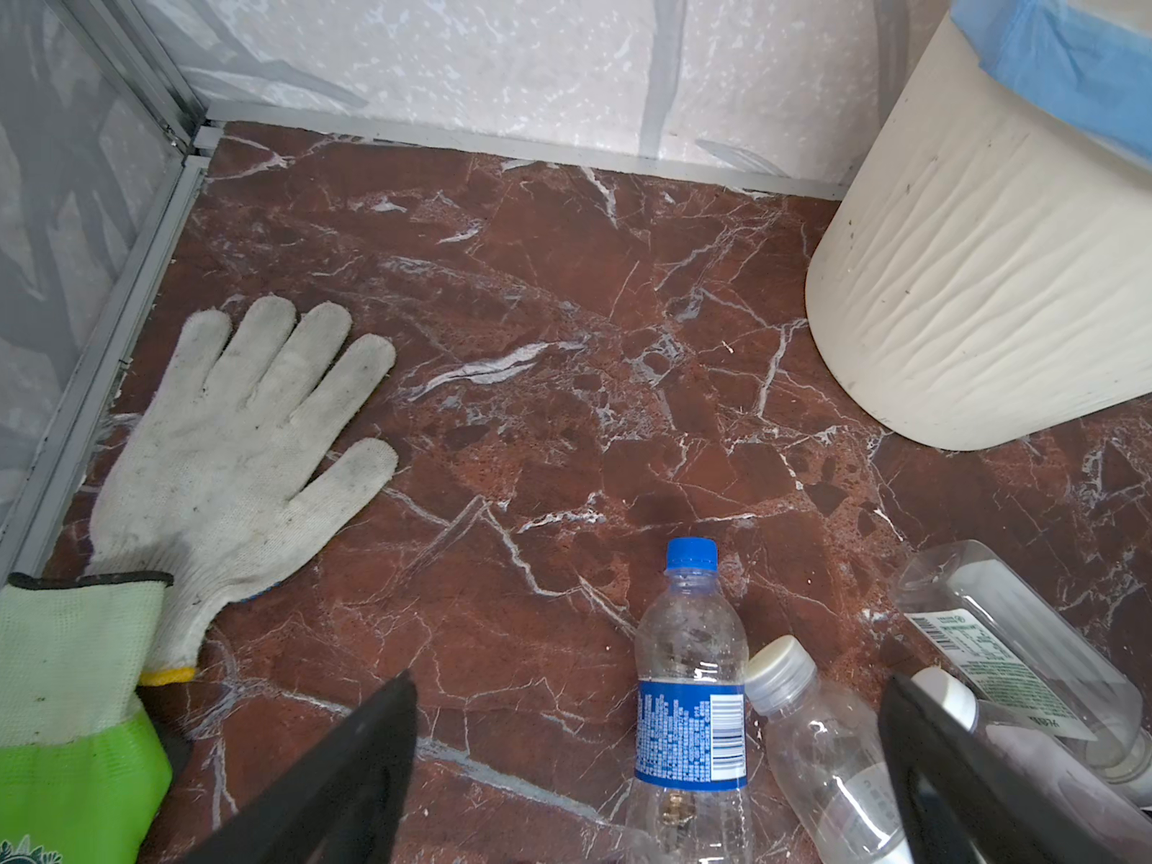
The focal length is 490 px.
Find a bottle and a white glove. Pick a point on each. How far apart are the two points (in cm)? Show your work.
Bottle: pixel (685, 805), depth ≈ 22.4 cm
White glove: pixel (206, 508), depth ≈ 27.4 cm
Gap in the image plane ≈ 29.3 cm
Depth gap = 27.4 - 22.4 = 5.0 cm
Straight-line distance = √(gap in the image plane² + depth gap²) = √(29.3² + 5.0²) = 29.7 cm
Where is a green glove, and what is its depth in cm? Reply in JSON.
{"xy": [71, 691], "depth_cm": 22.6}
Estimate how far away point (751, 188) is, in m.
0.444
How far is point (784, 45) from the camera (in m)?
0.379
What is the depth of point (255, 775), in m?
0.245
